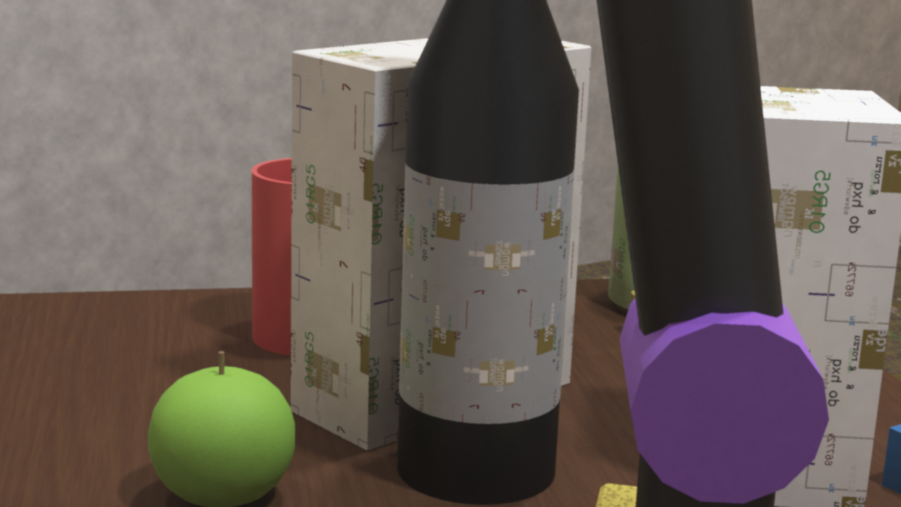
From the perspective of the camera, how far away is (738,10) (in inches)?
14.72

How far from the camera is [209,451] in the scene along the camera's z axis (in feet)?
1.989

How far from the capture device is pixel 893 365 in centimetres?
343.3

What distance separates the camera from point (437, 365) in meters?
0.637

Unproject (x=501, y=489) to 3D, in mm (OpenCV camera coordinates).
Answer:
(23, 107, 649)

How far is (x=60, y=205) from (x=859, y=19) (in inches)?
100.56

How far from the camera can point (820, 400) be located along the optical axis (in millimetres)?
387

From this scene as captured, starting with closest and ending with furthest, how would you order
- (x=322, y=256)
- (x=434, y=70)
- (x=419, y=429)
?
(x=434, y=70), (x=419, y=429), (x=322, y=256)

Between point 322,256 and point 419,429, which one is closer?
point 419,429

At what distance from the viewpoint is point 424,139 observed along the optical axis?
616 millimetres

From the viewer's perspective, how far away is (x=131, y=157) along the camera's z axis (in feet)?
10.954

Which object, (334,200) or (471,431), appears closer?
(471,431)

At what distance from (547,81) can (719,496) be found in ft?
0.833

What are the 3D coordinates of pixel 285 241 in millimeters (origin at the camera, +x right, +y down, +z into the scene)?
(-93, -7, 805)

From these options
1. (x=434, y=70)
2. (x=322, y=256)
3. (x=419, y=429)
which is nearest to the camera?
(x=434, y=70)

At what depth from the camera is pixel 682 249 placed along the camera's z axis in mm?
387

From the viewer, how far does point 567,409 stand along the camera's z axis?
0.761m

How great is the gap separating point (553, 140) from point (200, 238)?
2.947 meters

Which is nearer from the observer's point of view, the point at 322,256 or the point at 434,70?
the point at 434,70

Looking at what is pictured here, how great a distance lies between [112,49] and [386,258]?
2.714 m

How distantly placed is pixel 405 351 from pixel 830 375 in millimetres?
192

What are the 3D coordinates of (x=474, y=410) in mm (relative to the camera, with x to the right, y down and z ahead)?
(11, 70, 636)

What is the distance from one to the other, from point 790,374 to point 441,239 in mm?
257
